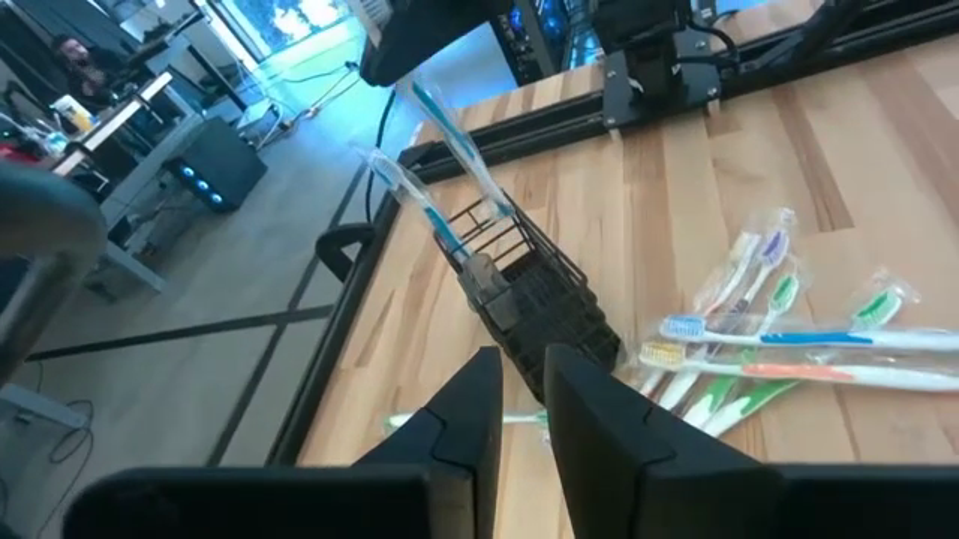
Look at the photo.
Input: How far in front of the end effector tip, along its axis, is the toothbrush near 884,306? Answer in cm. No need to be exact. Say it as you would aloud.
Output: Nineteen centimetres
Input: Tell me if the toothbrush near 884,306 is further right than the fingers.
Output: Yes
